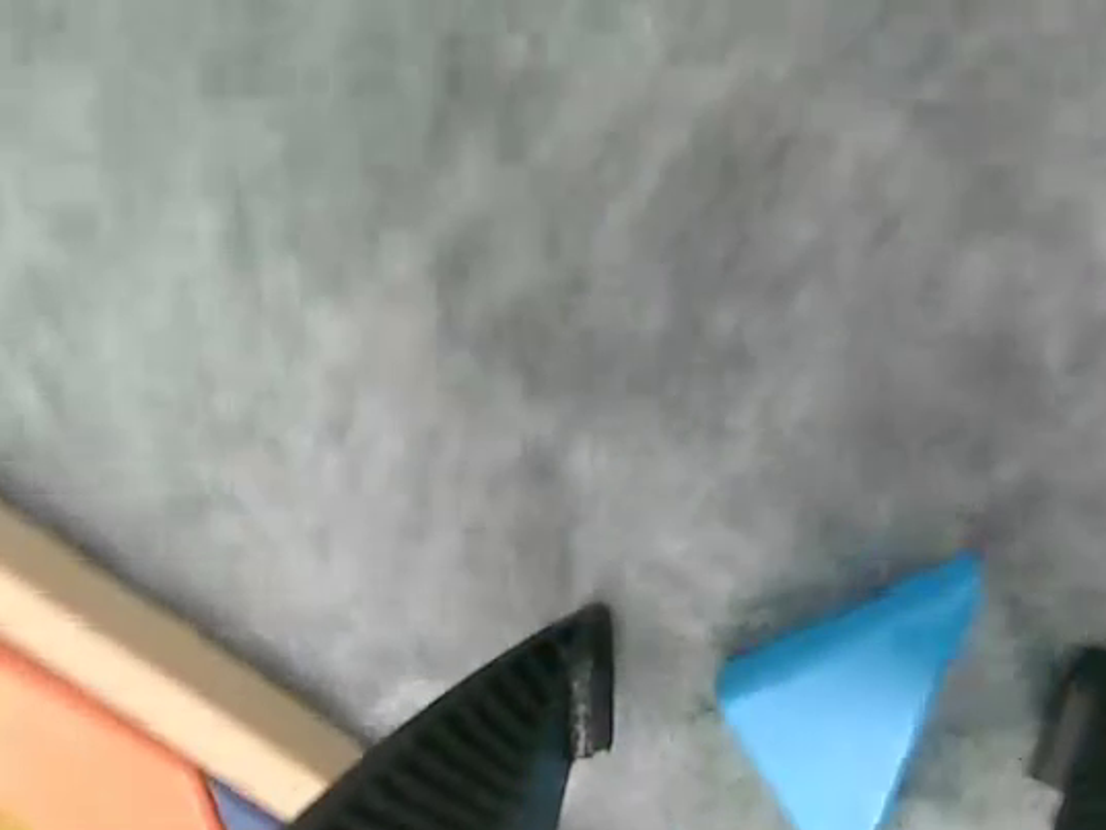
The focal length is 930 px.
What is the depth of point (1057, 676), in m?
0.115
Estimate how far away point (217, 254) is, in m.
0.111
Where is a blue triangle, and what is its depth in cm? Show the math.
Location: (849, 711)
Opposite edges: (736, 655), (920, 735)
Size in the image = sqrt((920 - 736)**2 + (735 - 655)**2) = 201 px
Physical size ~ 2.4 cm
Depth = focal length * physical size / size in the image = 930 * 2.4 / 201 = 11.1 cm
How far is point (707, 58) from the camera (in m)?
0.092
